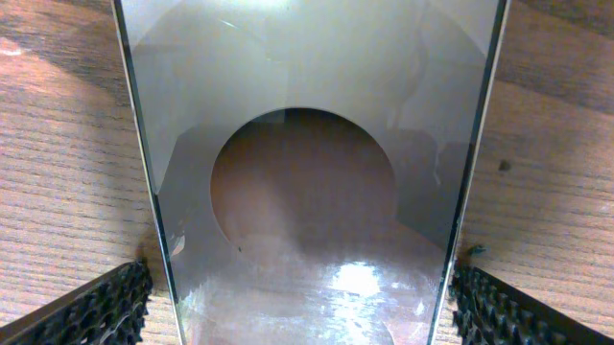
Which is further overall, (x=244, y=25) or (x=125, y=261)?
(x=125, y=261)

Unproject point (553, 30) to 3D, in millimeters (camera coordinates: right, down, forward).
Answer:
(54, -32, 68)

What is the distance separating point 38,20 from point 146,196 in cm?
4.8

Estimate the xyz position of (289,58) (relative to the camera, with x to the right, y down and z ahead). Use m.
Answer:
(-0.005, -0.027, 0.072)

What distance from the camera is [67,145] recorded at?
8.2 cm

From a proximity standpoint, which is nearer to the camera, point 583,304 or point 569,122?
point 569,122

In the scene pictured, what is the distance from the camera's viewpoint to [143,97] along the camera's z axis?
77 mm

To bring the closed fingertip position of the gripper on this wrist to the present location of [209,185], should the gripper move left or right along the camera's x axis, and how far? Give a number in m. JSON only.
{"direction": "left", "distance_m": 0.026}

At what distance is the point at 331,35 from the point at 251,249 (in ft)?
0.204

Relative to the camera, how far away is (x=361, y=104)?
0.248 ft

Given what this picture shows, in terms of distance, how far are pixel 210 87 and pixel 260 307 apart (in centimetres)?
7.0

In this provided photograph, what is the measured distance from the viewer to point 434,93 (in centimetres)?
7.4

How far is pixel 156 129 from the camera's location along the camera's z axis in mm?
80

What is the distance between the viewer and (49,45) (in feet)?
0.238

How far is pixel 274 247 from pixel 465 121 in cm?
6.2

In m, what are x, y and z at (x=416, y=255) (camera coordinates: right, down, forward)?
(0.032, 0.024, 0.092)

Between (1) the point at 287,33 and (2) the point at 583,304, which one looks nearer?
(1) the point at 287,33

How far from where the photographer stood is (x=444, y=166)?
0.266 ft

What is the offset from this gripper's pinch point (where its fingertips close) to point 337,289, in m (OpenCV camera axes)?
(0.010, 0.003, 0.002)

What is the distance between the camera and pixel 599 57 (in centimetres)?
7.0

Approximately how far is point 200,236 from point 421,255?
65 mm

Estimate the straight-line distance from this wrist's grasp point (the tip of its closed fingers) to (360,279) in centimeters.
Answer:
1.7

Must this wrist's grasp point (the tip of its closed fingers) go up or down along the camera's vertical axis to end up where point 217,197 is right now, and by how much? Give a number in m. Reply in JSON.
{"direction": "up", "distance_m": 0.027}

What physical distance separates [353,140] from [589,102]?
5.7 cm

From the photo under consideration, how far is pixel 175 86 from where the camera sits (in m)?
0.075
